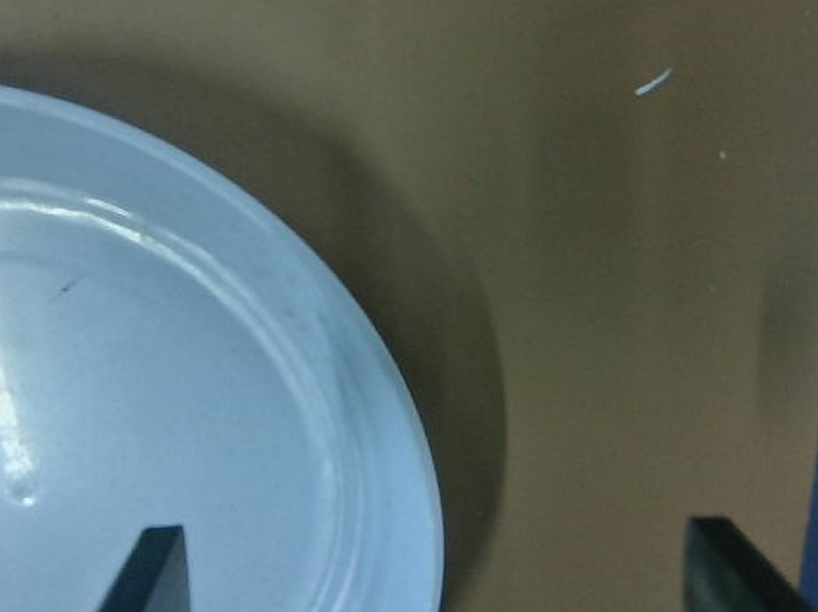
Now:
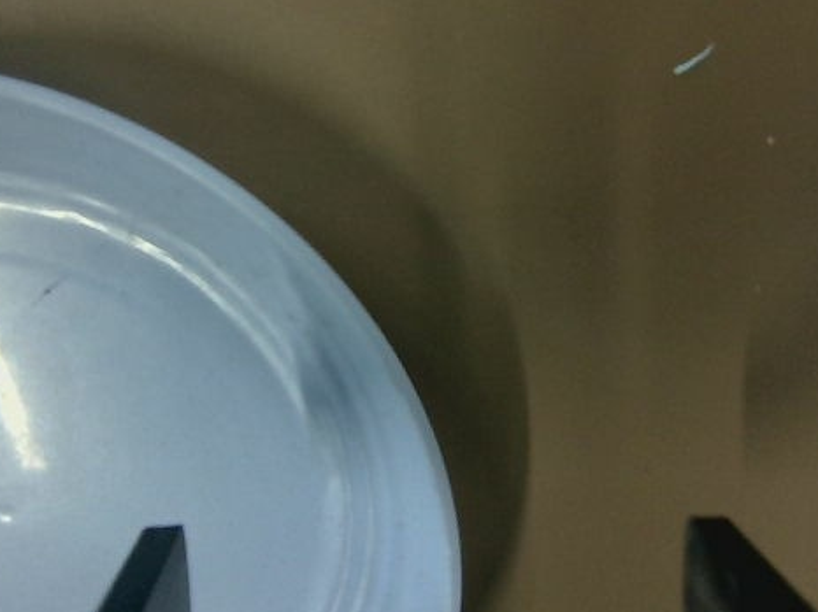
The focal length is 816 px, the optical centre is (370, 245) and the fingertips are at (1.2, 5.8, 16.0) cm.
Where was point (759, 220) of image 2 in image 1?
[713, 226]
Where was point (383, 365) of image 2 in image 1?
[374, 357]
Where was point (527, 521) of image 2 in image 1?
[505, 500]
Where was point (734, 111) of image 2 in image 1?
[690, 128]
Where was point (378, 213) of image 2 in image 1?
[369, 217]
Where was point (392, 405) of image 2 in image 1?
[381, 394]
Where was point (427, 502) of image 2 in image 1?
[413, 483]
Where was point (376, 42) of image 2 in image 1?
[368, 64]
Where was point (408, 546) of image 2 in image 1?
[395, 524]
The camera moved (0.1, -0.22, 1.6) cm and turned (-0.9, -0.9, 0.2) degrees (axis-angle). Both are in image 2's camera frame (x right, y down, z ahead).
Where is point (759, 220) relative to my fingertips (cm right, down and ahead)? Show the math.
In image 1: (713, 226)
Lens distortion: small
Without the rotation = (713, 226) rotated by (0.9, 0.9, -0.2) degrees = (728, 212)
Shift in x = 728 − 759 = -31 px
Pixels from centre = 728 − 370 = 358 px
Depth = (focal length × move right − pixels from centre × move ahead) / shift = (816 × 0.1 − 358 × 1.6) / (-31) = (81.6 − 572.8) / (-31) = -491.2 / (-31) = 15.8 cm
Right of the camera = (x − centre x) × depth / focal length = (759 − 370) × 15.8 / 816 = 7.5 cm
Down from the camera = (y − centre y) × depth / focal length = (220 − 245) × 15.8 / 816 = -0.5 cm
Offset = (right, down, depth) − fingertips = (7.5, -0.5, 15.8) − (1.2, 5.8, 16.0) = (6.3, -6.3, -0.2) cm
If I closed now, would that point be between the fingertips? no
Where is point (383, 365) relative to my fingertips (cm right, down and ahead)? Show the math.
In image 1: (374, 357)
Lens distortion: small
Without the rotation = (374, 357) rotated by (0.9, 0.9, -0.2) degrees = (387, 344)
Shift in y = 344 − 365 = -21 px
Pixels from centre = 344 − 245 = 99 px
Depth = (focal length × move down − pixels from centre × move ahead) / shift = (816 × (-0.22) − 99 × 1.6) / (-21) = (-179.52 − 158.4) / (-21) = -337.92 / (-21) = 16.1 cm
Right of the camera = (x − centre x) × depth / focal length = (383 − 370) × 16.1 / 816 = 0.3 cm
Down from the camera = (y − centre y) × depth / focal length = (365 − 245) × 16.1 / 816 = 2.4 cm
Offset = (right, down, depth) − fingertips = (0.3, 2.4, 16.1) − (1.2, 5.8, 16.0) = (-0.9, -3.4, 0.1) cm
If I closed now, would that point be between the fingertips? no
